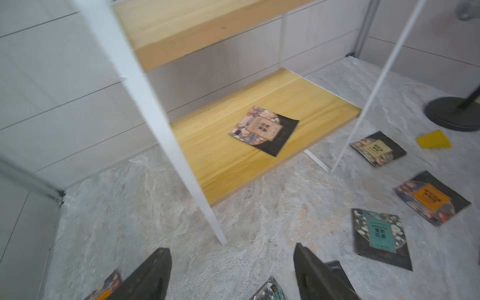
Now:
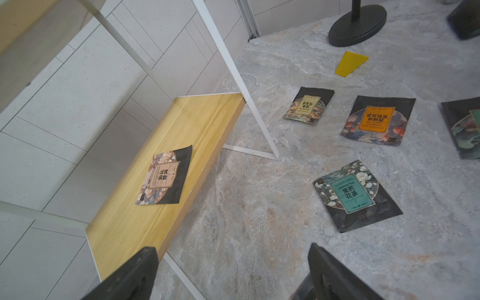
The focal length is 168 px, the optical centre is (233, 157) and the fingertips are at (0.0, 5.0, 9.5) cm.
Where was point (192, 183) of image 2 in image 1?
[292, 150]
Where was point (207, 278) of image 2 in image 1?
[230, 221]
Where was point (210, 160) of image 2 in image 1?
[311, 143]
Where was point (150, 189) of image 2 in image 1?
[247, 131]
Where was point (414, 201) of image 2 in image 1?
[425, 269]
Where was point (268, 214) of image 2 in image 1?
[302, 208]
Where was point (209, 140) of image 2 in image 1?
[315, 127]
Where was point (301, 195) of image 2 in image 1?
[337, 211]
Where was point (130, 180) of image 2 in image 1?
[221, 111]
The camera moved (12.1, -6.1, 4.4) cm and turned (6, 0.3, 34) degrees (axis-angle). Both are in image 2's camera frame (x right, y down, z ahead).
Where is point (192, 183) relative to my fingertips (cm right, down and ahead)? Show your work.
Same point in image 1: (292, 150)
Lens distortion: small
With the camera's turn undone = (292, 150) rotated by (-6, -0.3, -34) degrees = (282, 135)
Parallax in x = 282 − 192 = 90 px
Pixels from centre = 282 − 233 = 49 px
Depth = (focal length × move right − pixels from centre × move ahead) ÷ parallax = (168 × 12.1 − 49 × 4.4) ÷ 90 = (2032.8 − 215.6) ÷ 90 = 1817.2 ÷ 90 = 20.2 cm
Right of the camera ≈ -4.9 cm
Down from the camera ≈ 2.9 cm
Offset = (right, down, depth) − fingertips = (-4.9, 2.9, 20.2) − (0.0, 5.0, 9.5) = (-4.9, -2.1, 10.7) cm
Between the fingers? no
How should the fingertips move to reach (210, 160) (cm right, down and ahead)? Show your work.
Same point in image 1: (311, 143)
Lens distortion: small
With the camera's turn undone = (311, 143) rotated by (-6, -0.3, -34) degrees = (293, 119)
Parallax in x = 293 − 210 = 83 px
Pixels from centre = 293 − 233 = 60 px
Depth = (focal length × move right − pixels from centre × move ahead) ÷ parallax = (168 × 12.1 − 60 × 4.4) ÷ 83 = (2032.8 − 264) ÷ 83 = 1768.8 ÷ 83 = 21.3 cm
Right of the camera = (x − centre x) × depth ÷ focal length = (210 − 233) × 21.3 ÷ 168 = -2.9 cm
Down from the camera = (y − centre y) × depth ÷ focal length = (160 − 157) × 21.3 ÷ 168 = 0.4 cm
Offset = (right, down, depth) − fingertips = (-2.9, 0.4, 21.3) − (0.0, 5.0, 9.5) = (-2.9, -4.6, 11.8) cm
Between the fingers? no
